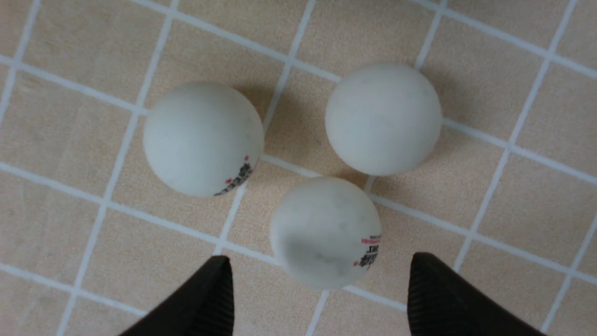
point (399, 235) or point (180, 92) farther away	point (399, 235)
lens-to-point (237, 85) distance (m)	0.166
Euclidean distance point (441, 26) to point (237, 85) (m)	0.083
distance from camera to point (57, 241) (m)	0.171
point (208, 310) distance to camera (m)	0.094
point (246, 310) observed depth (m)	0.179
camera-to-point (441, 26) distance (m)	0.167
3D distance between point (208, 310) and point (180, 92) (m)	0.074
